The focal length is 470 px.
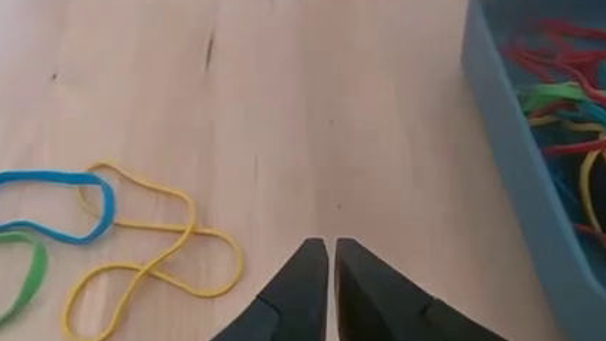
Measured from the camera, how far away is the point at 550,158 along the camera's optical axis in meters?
0.210

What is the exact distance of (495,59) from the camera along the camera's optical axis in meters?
0.193

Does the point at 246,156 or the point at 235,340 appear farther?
the point at 246,156

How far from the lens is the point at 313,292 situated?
7.7 cm

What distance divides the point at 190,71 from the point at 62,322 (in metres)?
0.143

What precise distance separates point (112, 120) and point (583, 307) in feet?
0.732

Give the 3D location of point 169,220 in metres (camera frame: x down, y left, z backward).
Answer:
(0.023, 0.061, -0.213)

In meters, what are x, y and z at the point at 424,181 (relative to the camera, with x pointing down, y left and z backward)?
(0.005, -0.057, -0.222)

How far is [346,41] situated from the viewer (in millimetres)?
270

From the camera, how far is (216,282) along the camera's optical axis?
0.198 m

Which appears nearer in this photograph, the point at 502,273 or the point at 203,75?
the point at 502,273

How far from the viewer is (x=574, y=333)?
0.167 m

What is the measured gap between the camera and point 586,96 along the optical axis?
8.05 inches

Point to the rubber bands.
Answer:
[80,239]

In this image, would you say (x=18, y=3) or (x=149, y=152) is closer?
(x=149, y=152)

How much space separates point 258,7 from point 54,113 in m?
0.131

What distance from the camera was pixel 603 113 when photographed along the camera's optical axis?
19.7cm

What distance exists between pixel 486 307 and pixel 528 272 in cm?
2.5
